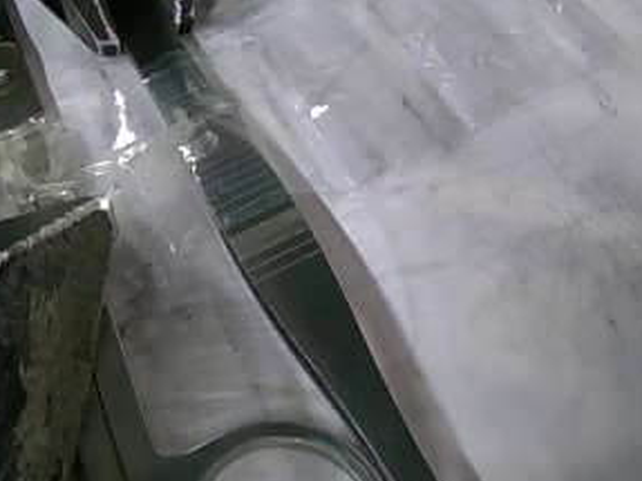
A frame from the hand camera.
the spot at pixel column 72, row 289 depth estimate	9.2 centimetres
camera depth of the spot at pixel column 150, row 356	10.5 centimetres
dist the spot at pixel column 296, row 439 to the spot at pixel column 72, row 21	6.9 centimetres
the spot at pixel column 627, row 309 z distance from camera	10.4 centimetres
